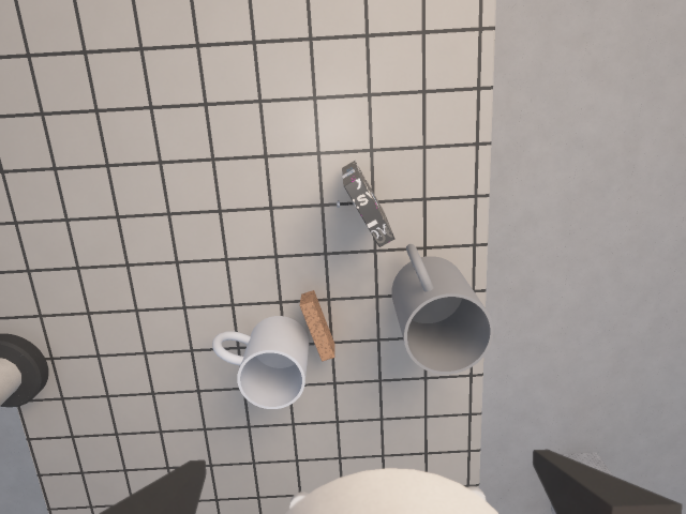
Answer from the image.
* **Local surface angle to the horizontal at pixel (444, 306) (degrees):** 0
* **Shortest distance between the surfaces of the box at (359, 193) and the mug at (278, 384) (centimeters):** 15
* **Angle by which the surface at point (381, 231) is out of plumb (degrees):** 90
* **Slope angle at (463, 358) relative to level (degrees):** 90
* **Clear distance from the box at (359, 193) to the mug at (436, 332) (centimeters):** 3
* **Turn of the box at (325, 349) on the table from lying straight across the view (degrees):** 71
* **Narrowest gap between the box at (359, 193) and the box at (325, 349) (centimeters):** 11
